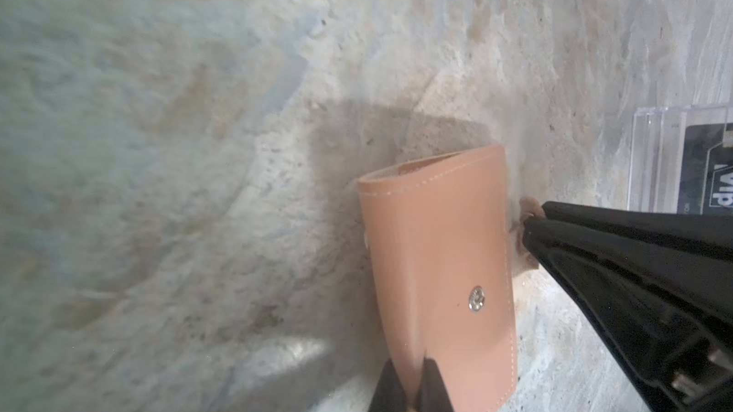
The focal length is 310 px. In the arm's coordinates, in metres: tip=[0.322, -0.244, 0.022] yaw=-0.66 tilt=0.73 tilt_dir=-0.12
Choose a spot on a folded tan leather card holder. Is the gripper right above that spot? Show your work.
Folded tan leather card holder: pixel (436, 248)
Going straight down, the gripper lands at: (384, 353)
Error right in the image ≈ 0.011 m
Error up in the image ≈ 0.035 m
Image right, in the arm's axes = (cos(yaw), sin(yaw)) = (cos(-0.66), sin(-0.66)) = (0.790, -0.613)
Image up, in the arm's axes = (-sin(yaw), cos(yaw)) = (0.613, 0.790)
Move = error right · image right + error up · image up = 0.011 · (0.790, -0.613) + 0.035 · (0.613, 0.790) = (0.030, 0.021) m
Target = tip + move = (0.322, -0.244) + (0.030, 0.021) = (0.352, -0.223) m
Length of the move = √(0.030² + 0.021²) = 0.037 m
Lined up (within 0.02 m)? 0.037 ≥ 0.02, so no
